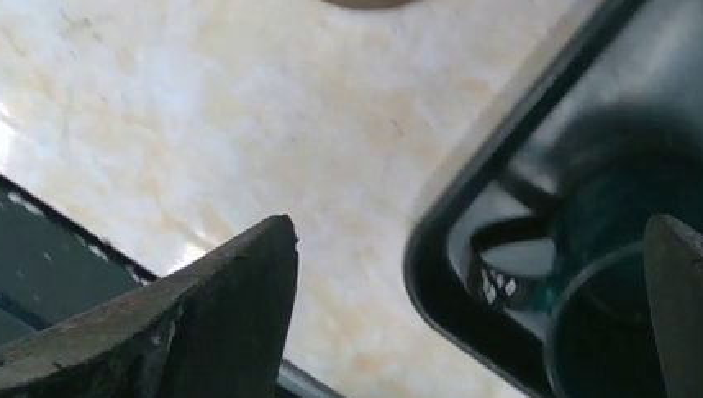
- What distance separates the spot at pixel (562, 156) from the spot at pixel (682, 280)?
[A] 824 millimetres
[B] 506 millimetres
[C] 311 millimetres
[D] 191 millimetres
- [D] 191 millimetres
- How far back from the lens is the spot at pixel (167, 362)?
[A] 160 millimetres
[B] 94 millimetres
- [B] 94 millimetres
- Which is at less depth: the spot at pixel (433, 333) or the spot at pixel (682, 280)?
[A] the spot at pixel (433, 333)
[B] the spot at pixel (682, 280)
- [B] the spot at pixel (682, 280)
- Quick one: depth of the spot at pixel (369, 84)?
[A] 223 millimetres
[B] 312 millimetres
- [B] 312 millimetres
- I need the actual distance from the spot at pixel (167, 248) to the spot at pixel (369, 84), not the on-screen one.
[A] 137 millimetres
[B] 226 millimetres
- [A] 137 millimetres
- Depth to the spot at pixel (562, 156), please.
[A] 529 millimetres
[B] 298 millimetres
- [B] 298 millimetres
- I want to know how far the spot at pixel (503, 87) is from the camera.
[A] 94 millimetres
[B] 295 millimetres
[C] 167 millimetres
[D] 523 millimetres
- [B] 295 millimetres
